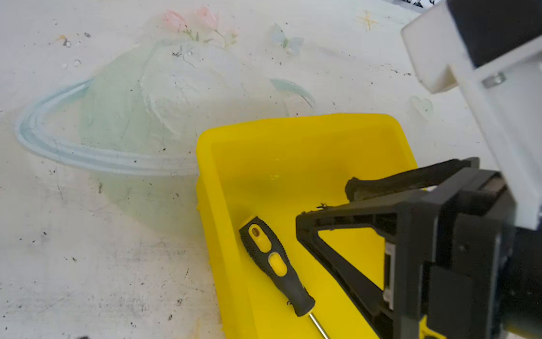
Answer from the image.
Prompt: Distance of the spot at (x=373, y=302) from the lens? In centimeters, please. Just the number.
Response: 15.3

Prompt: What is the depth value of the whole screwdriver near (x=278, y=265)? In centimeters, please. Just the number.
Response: 25.1

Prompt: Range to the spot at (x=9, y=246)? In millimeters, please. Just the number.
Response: 217

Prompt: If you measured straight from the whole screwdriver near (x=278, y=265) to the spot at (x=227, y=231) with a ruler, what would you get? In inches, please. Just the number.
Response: 2.8

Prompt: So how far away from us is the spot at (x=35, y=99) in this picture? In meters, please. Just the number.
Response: 0.261

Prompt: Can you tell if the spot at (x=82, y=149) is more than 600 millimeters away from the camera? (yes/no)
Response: no

